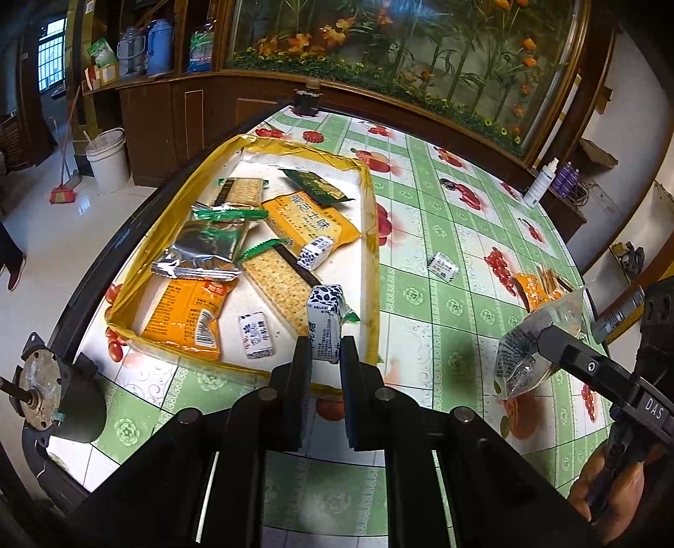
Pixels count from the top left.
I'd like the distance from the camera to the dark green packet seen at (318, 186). By my estimate, the dark green packet seen at (318, 186) is 286 mm from the camera.
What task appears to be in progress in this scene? Moving packaged snacks with grippers
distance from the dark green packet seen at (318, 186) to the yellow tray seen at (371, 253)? The estimated distance from the yellow tray seen at (371, 253) to the dark green packet seen at (318, 186) is 109 mm.
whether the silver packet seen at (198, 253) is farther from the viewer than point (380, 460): Yes.
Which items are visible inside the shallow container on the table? Orange packets, a silver-and-green packet, biscuit packs, small patterned packets
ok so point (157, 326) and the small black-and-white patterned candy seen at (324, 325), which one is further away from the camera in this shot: Ranking point (157, 326) and the small black-and-white patterned candy seen at (324, 325) by depth, the farther comes out as point (157, 326).
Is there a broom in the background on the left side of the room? Yes, a broom with a red head stands on the left.
